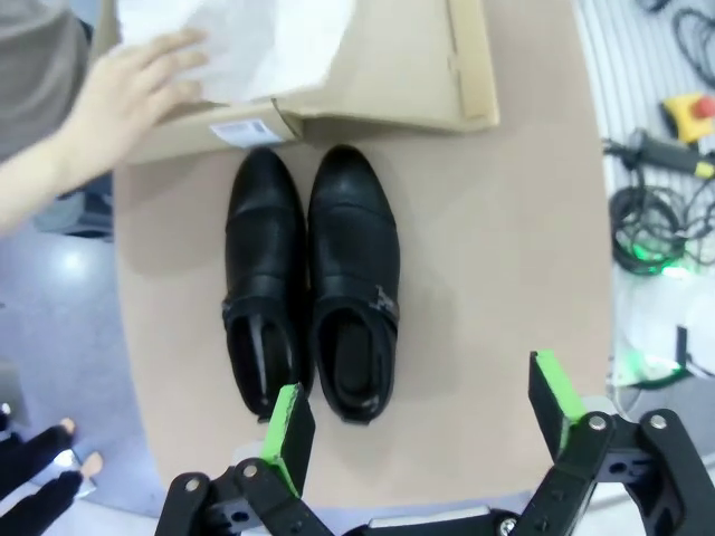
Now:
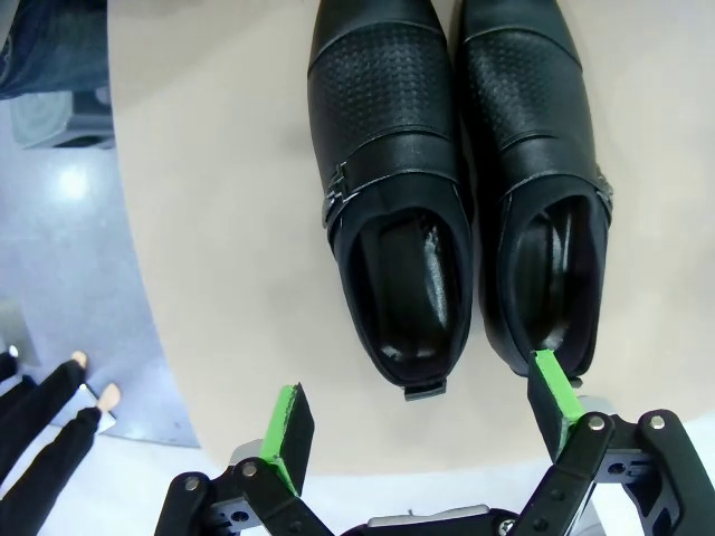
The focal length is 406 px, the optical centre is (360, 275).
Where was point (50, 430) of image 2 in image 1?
[31, 486]
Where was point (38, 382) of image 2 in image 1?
[25, 440]
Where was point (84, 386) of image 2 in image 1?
[69, 452]
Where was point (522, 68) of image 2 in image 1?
[337, 229]
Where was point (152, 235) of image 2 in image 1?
[136, 319]
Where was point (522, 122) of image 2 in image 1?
[327, 264]
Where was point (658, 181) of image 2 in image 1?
[475, 290]
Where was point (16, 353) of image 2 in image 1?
[8, 410]
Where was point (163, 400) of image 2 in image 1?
[142, 474]
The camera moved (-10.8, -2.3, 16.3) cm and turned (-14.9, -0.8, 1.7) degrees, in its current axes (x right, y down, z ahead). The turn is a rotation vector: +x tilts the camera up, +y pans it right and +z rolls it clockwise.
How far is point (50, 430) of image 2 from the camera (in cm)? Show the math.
In image 1: (31, 486)
Lens distortion: too large to triangulate
Estimated depth ~ 166.6 cm
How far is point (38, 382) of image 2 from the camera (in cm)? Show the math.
In image 1: (25, 440)
Lens distortion: too large to triangulate
Estimated depth ~ 162.6 cm
